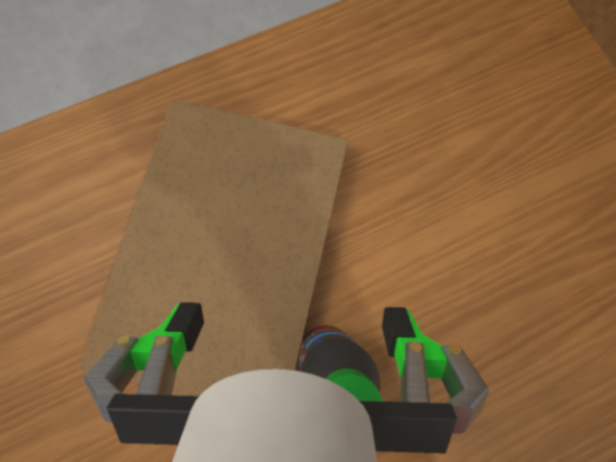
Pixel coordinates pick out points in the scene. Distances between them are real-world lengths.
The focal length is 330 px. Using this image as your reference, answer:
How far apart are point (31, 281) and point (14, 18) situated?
5.714 ft

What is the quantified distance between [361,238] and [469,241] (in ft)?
0.346

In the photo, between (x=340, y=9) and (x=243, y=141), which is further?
(x=340, y=9)

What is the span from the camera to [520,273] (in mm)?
321

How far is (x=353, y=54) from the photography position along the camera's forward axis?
0.361 meters

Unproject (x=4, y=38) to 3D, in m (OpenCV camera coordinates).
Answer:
(-1.259, -0.800, 1.387)

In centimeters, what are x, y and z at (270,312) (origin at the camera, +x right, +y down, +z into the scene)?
(-3.2, 7.0, 28.8)

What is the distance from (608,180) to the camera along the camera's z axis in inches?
13.42

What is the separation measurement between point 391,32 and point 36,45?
1677 millimetres

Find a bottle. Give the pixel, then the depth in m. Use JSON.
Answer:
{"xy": [339, 359], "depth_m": 0.186}

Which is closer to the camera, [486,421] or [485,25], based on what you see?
[486,421]

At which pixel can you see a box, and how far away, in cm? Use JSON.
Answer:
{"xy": [223, 243], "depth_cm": 29.8}

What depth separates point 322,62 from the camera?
358mm

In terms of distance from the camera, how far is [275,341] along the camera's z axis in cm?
28.4

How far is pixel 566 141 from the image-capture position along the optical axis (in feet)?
1.141

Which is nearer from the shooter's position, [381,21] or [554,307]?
[554,307]

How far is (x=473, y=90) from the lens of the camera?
356mm

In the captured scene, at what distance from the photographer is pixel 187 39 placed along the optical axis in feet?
4.612

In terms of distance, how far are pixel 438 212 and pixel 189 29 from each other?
59.35 inches
